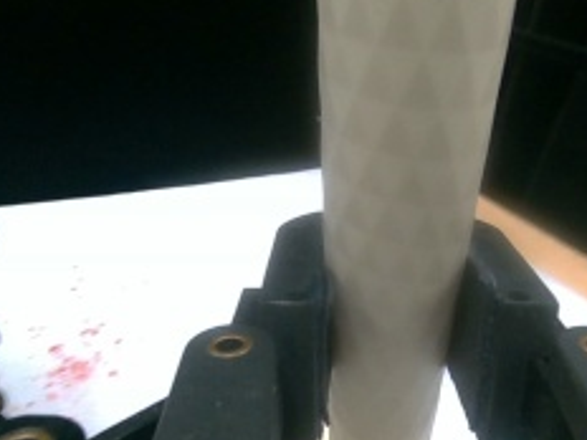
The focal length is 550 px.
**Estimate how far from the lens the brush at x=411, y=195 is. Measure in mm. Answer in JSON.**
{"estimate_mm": 73}

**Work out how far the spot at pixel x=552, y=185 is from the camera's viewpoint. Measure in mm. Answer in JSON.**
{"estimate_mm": 1389}

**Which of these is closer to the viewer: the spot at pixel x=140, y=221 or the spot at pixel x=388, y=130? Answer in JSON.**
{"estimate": "spot at pixel x=388, y=130"}

